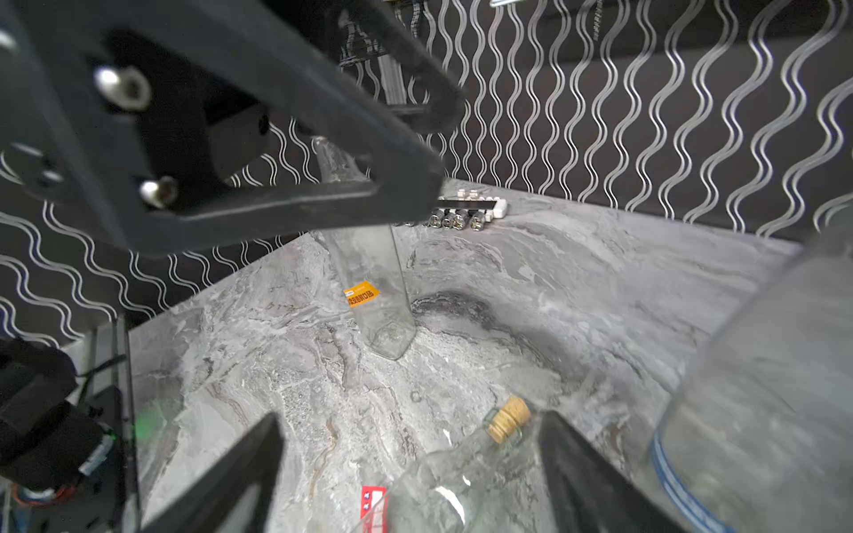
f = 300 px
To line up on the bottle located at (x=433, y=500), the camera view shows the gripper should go down.
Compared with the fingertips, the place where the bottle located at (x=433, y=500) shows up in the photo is lower.
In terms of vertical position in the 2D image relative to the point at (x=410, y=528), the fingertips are further up.
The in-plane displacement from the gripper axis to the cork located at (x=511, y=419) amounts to 8 centimeters to the right and 13 centimeters down.
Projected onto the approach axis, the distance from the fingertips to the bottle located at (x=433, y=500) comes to 7 centimeters.
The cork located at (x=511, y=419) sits 19 centimeters from the gripper's fingertips.
